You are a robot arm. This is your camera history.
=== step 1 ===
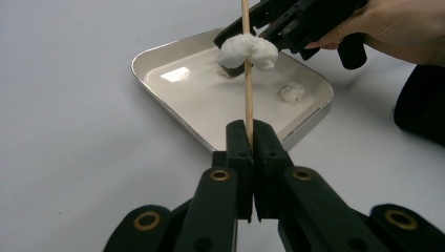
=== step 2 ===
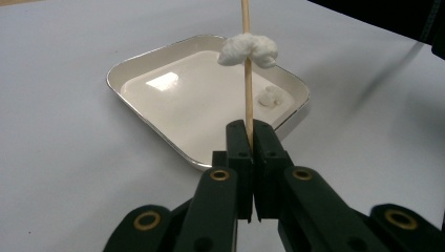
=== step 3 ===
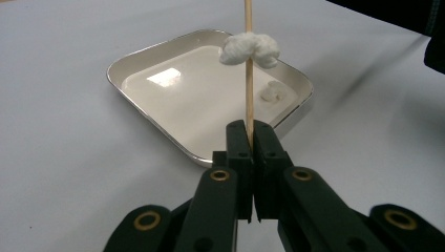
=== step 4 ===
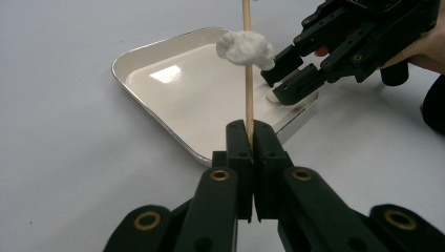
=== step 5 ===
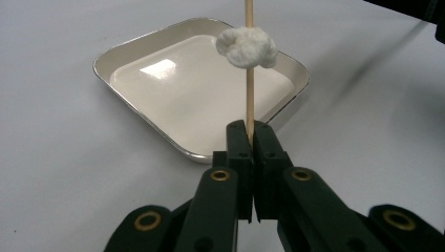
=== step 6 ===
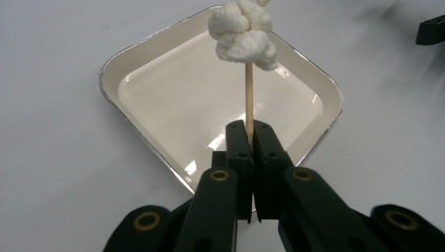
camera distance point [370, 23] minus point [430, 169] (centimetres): 8.9
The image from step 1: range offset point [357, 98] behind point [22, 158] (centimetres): 9.9
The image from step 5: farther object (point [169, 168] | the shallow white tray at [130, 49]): shallow white tray at [130, 49]
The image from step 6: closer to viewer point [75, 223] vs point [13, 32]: point [75, 223]
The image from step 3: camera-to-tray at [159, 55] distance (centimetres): 23.7
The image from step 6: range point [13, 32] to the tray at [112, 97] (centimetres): 11.2
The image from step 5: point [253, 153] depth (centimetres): 9.2
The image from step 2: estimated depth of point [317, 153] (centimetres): 19.3
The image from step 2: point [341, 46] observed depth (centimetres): 35.3
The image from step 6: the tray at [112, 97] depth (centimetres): 16.1
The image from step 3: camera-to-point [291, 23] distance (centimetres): 37.1
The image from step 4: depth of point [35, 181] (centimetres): 13.7
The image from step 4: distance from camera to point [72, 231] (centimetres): 12.3
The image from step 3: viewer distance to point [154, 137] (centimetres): 17.6
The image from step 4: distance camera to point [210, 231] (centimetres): 4.9
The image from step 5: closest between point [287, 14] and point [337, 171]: point [337, 171]
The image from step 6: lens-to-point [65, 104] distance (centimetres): 16.4
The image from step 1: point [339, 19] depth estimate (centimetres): 17.0
